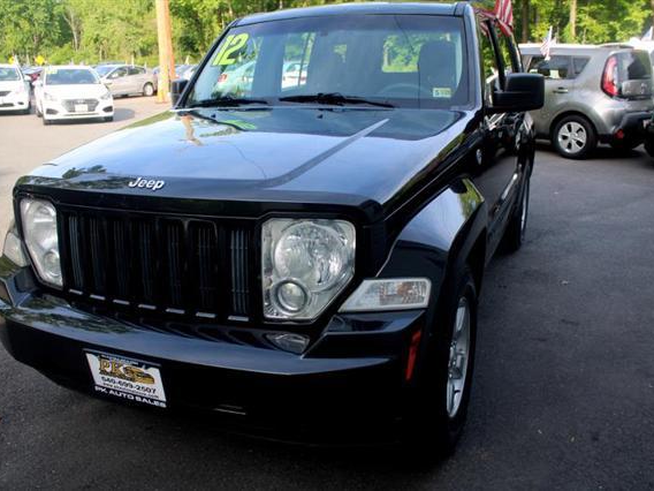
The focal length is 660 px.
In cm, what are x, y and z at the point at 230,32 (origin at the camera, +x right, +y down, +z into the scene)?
(-64, -142, 438)

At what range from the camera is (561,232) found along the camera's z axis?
260 inches

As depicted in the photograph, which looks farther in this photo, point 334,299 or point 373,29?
point 373,29

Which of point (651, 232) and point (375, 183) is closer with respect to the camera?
point (375, 183)

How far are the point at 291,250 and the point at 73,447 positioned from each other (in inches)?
60.2

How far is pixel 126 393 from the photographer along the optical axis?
7.82 feet

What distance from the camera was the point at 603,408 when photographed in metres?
3.24

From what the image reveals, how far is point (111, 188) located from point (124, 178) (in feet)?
0.21

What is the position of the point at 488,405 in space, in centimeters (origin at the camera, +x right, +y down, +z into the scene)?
(80, 79, 326)

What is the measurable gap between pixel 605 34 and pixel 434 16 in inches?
1399

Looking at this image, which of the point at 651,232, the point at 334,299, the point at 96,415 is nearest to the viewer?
the point at 334,299

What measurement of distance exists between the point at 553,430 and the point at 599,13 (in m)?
37.3

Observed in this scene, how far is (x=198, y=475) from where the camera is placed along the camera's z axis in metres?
2.71

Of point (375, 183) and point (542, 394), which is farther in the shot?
point (542, 394)

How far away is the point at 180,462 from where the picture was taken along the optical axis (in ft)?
9.17

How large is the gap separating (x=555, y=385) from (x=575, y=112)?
26.9ft

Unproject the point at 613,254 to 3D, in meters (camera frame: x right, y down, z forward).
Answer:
(2.56, 0.08, 5.87)

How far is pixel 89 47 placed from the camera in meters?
77.7

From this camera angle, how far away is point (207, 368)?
6.99 feet

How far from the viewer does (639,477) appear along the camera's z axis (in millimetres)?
2685

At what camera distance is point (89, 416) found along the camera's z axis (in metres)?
3.16

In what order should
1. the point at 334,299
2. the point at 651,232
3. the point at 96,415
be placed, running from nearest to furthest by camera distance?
1. the point at 334,299
2. the point at 96,415
3. the point at 651,232

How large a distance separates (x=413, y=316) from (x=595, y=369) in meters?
2.00
